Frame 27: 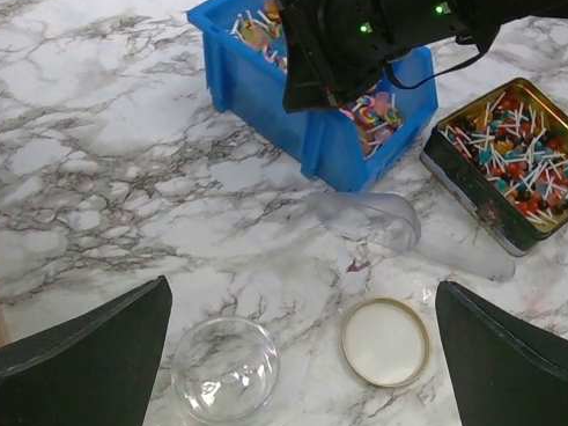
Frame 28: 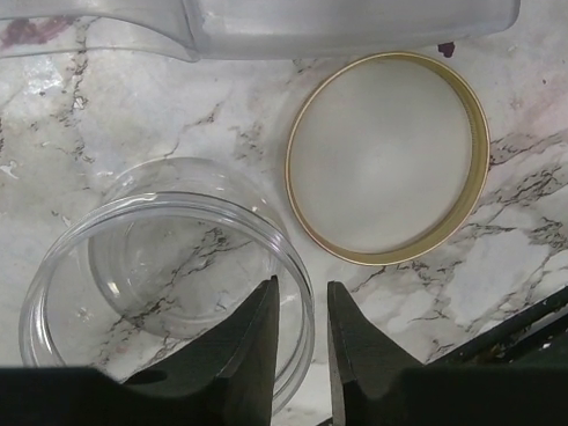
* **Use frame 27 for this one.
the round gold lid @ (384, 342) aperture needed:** 88 millimeters
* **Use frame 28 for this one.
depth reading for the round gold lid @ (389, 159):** 190 millimeters
